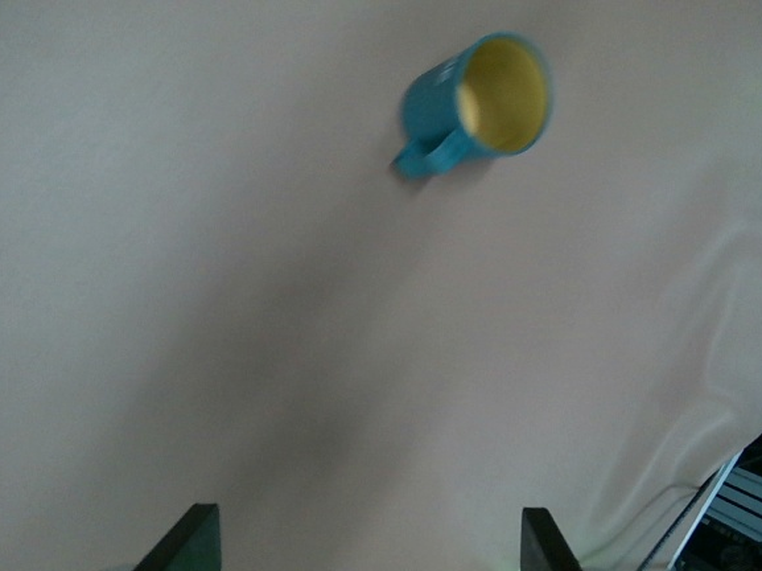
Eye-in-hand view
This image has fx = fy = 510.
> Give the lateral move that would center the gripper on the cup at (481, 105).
Something like 7.3 cm right.
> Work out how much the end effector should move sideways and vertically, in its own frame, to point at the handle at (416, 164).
The gripper should go 2.0 cm right and 16.4 cm up.
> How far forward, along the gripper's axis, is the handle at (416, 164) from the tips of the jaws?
Close to 24.8 cm.
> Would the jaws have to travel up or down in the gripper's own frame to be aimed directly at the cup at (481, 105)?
For pointing at the cup at (481, 105), the required vertical shift in the gripper frame is up.
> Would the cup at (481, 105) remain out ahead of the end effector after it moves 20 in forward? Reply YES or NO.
NO
